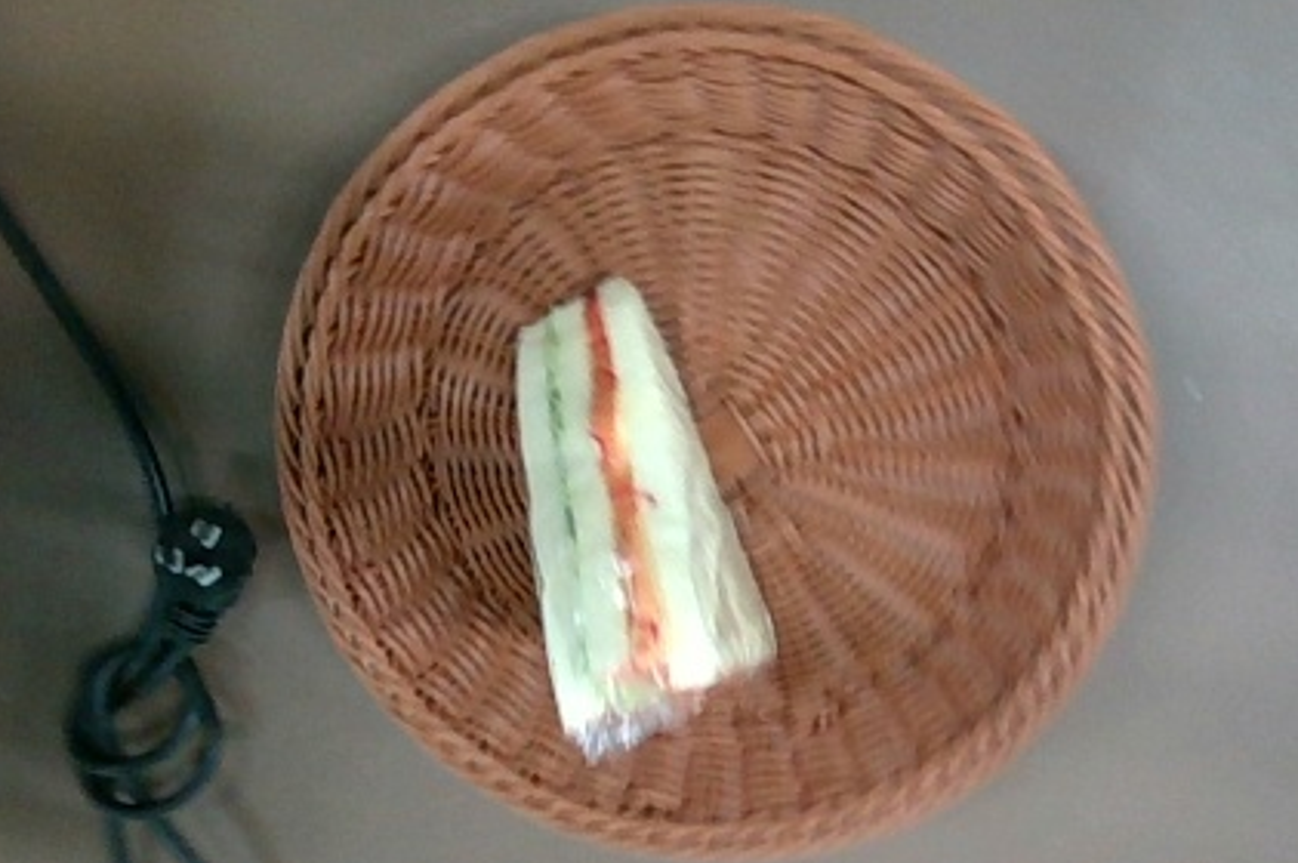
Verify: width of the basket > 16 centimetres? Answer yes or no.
yes
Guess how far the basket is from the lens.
42.2 centimetres
